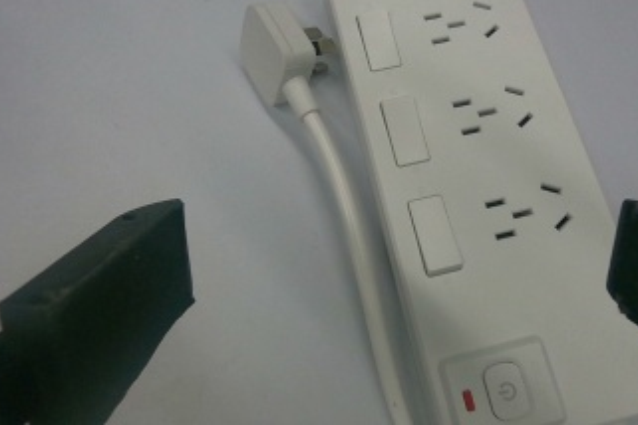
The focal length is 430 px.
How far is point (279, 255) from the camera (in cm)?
18.8
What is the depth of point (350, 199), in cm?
17.5
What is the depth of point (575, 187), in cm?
16.9
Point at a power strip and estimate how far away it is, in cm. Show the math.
Position in the image: (491, 195)
Edges: (385, 225), (585, 152)
Apparent span = √((585 - 385)² + (225 - 152)²) = 213 px
True span ≈ 8.6 cm
Depth = focal length · true span / apparent span = 430 · 8.6 / 213 = 17.4 cm
